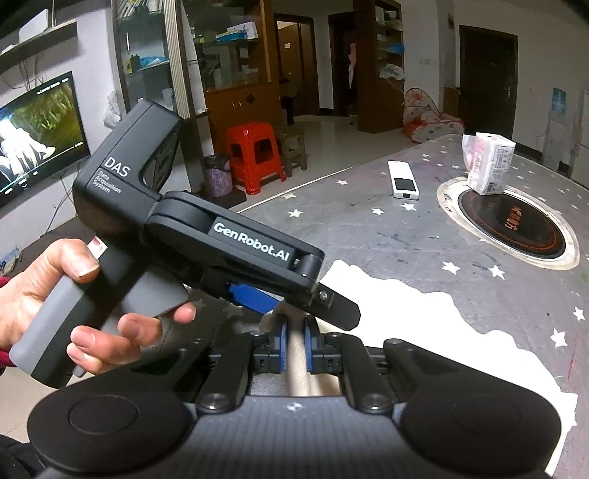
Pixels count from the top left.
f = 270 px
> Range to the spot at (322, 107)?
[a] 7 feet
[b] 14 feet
[b]
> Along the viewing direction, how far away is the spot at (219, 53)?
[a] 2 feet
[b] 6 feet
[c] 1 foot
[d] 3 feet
[b]
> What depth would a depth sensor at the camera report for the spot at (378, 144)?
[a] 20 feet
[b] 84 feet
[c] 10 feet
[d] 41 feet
[c]
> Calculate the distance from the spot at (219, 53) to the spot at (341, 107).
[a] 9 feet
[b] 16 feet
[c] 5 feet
[a]
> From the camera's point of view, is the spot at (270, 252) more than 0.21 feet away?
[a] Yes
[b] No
[a]
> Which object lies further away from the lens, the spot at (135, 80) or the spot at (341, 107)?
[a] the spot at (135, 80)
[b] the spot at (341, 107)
[b]
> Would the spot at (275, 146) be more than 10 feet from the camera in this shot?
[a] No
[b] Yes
[a]
